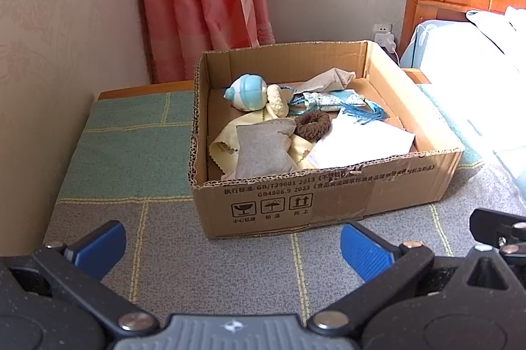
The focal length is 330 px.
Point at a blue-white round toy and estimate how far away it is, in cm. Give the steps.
Location: (247, 92)
Opposite edges: (224, 93), (266, 93)
Size in the image = 266 - 224 = 42 px
Physical size: about 5.1 cm
Depth = focal length * physical size / size in the image = 330 * 5.1 / 42 = 40.1 cm
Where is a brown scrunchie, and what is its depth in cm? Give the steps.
Location: (313, 125)
Opposite edges: (296, 124), (331, 127)
Size in the image = sqrt((331 - 296)^2 + (127 - 124)^2) = 35 px
Physical size: about 3.9 cm
Depth = focal length * physical size / size in the image = 330 * 3.9 / 35 = 36.8 cm
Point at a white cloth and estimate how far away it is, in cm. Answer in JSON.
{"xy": [362, 143], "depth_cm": 34.3}
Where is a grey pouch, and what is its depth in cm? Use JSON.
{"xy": [264, 149], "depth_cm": 32.9}
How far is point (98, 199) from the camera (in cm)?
34.7
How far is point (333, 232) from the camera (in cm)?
29.9
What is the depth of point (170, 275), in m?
0.277
